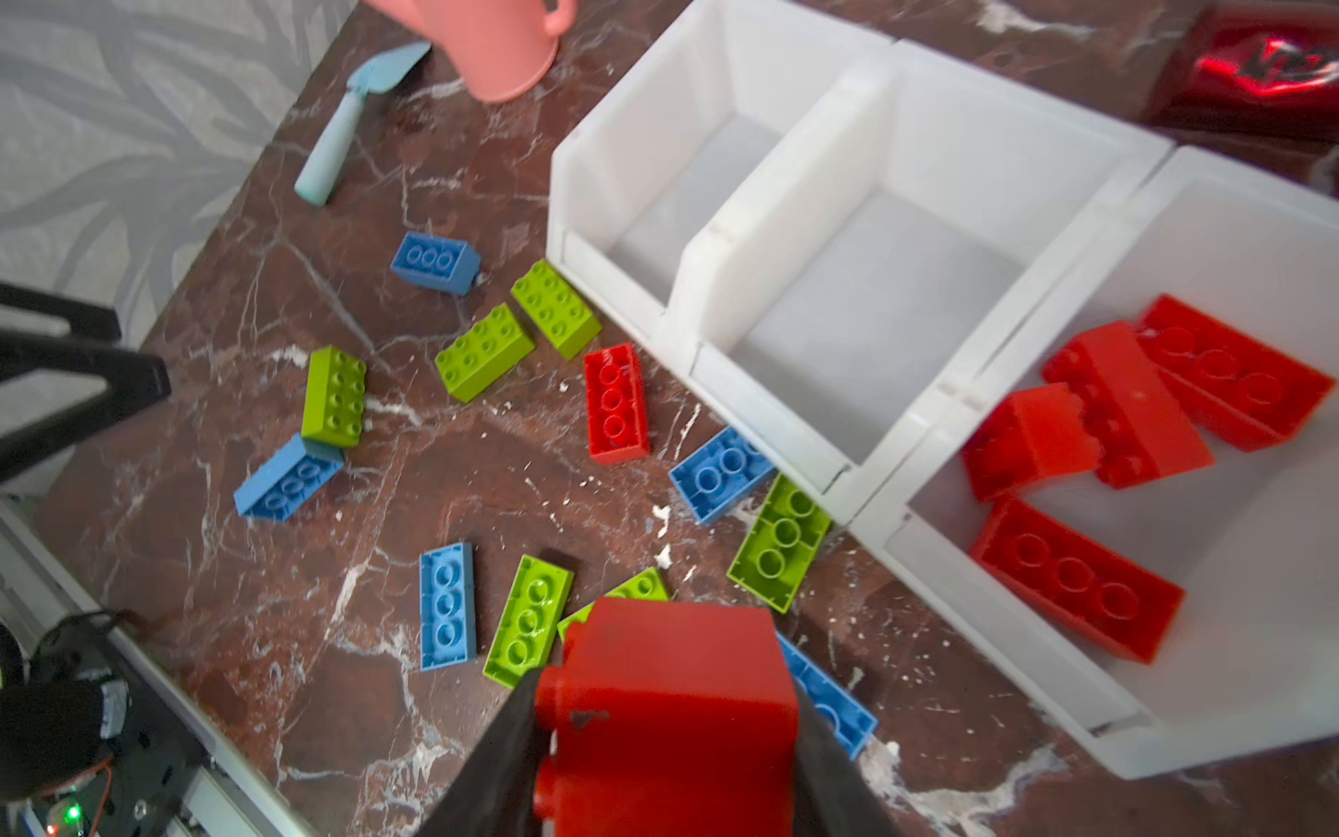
Input: In this wrist-camera shot, is the red lego @ (1081, 585) to the right or the left of the blue lego @ (300, 469)?
Output: right
Input: Considering the gripper fingers open to 80 millimeters, is the blue lego @ (300, 469) narrow enough to fit between them?
Output: Yes
Input: Does the blue lego @ (300, 469) have to move farther from or closer to the camera to get to the red lego @ (1081, 585)?
Output: closer
